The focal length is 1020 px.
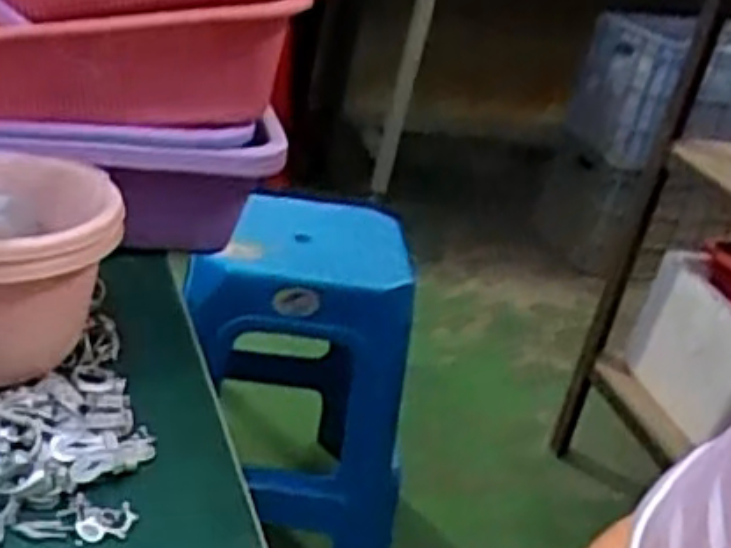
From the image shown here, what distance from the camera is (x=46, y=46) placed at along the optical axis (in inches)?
23.64

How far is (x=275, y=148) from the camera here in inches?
27.00

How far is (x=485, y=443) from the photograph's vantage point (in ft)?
6.154

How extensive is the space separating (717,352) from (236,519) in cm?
116.9

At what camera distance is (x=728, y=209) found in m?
2.293

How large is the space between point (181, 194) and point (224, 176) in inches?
1.21

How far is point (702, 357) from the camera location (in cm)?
154.1

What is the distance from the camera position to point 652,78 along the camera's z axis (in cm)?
212.7

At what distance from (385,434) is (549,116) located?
1.285 m

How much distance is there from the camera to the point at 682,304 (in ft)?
5.257

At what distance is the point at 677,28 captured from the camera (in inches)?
83.92

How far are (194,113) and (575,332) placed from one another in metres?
1.615

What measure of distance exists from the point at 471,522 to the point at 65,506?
1.237 meters

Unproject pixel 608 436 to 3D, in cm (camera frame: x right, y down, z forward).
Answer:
(39.0, 27.8, 183.1)

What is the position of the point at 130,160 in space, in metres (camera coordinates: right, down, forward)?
(-0.150, -0.073, 0.649)

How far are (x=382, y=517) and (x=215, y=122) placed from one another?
0.886m

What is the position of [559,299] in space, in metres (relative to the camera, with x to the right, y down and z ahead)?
(0.376, 0.061, 2.254)

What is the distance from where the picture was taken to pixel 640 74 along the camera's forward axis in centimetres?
212.6
